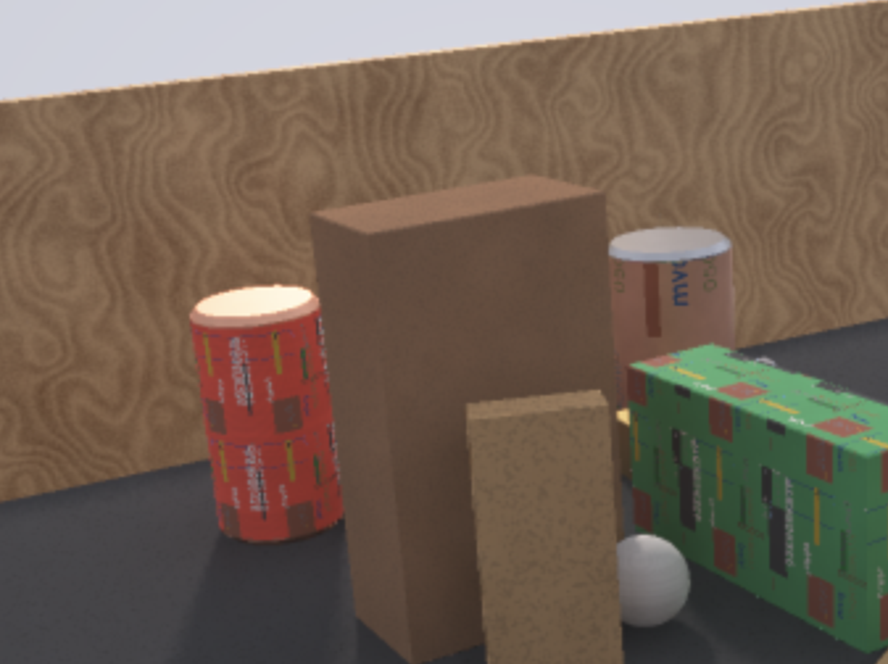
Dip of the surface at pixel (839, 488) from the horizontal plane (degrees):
90
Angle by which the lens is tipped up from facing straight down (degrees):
75
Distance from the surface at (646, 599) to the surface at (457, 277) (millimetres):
159
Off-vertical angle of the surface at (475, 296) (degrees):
0
